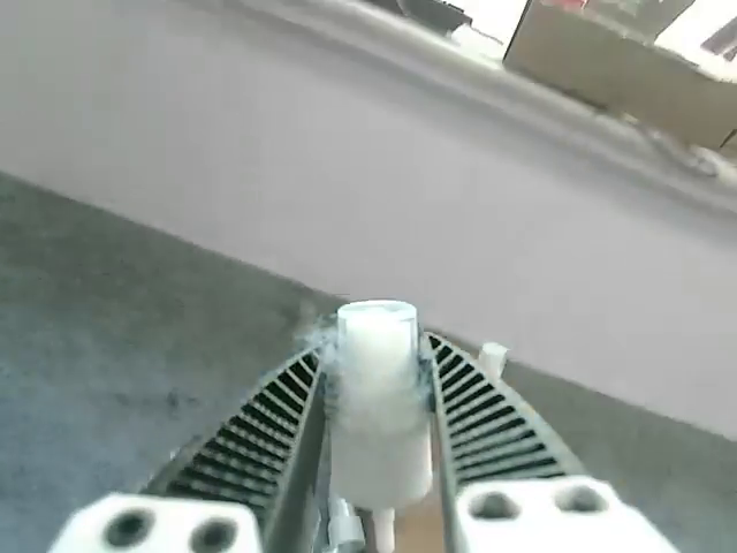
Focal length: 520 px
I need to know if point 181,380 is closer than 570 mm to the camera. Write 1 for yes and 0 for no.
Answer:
1
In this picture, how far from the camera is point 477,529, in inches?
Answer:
2.8 in
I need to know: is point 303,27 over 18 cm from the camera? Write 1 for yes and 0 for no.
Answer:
1
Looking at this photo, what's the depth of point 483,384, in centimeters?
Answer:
11.0 cm
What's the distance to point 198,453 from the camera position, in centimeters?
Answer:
9.4 cm
